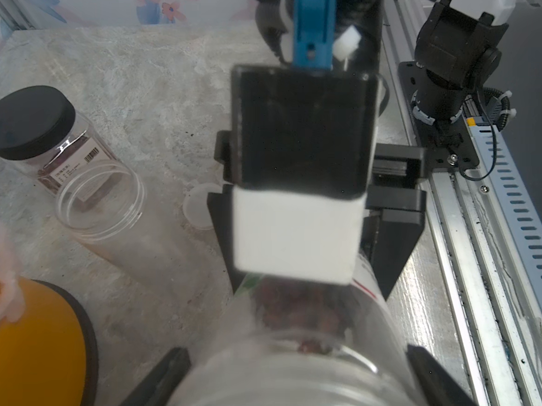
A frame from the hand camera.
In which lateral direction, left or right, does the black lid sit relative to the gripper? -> Left, that's it.
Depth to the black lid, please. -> 12.5 inches from the camera.
